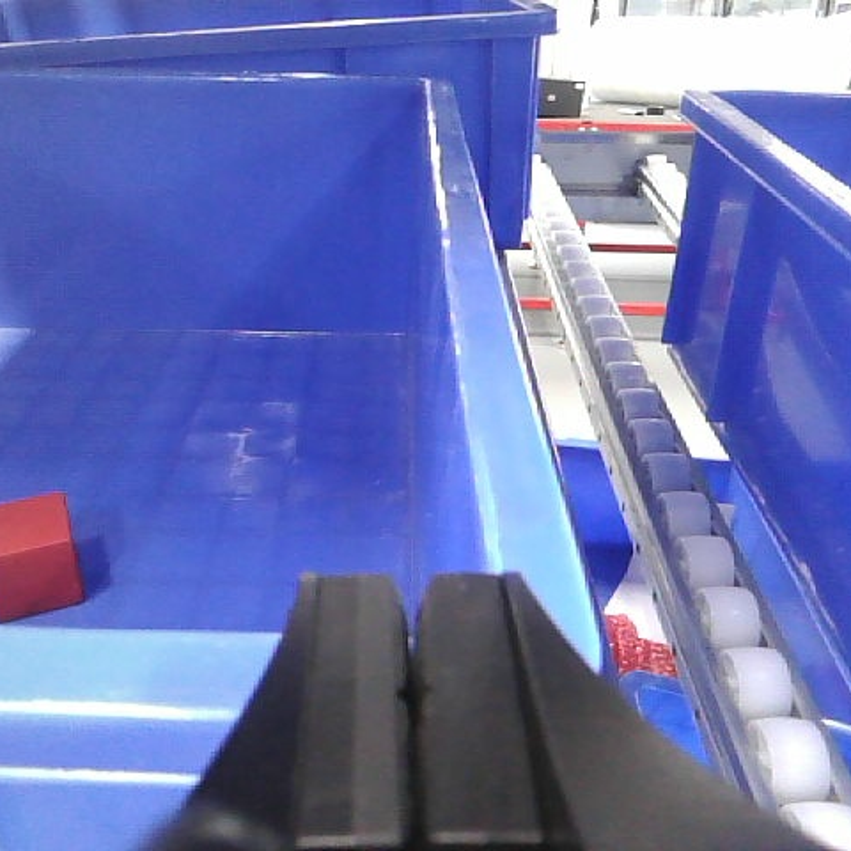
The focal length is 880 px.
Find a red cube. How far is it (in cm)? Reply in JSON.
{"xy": [27, 555], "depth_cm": 34.9}
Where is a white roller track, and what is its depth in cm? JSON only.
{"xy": [692, 552], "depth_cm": 42.7}
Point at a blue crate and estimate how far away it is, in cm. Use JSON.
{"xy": [444, 266], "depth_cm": 27.1}
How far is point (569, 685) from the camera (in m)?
0.086
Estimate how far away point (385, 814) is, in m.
0.069
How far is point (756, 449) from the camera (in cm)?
46.4
